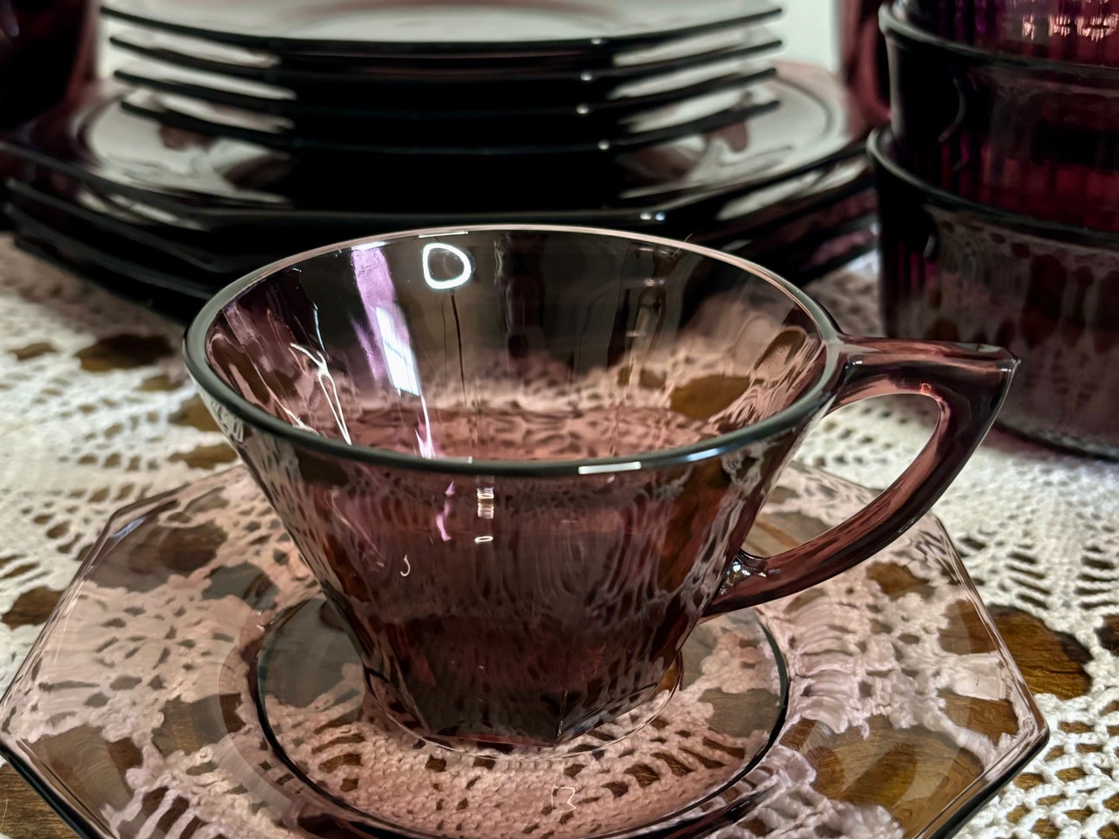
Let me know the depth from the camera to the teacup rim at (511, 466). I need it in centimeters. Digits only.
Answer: 24.7
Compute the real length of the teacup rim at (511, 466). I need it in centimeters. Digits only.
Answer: 8.9
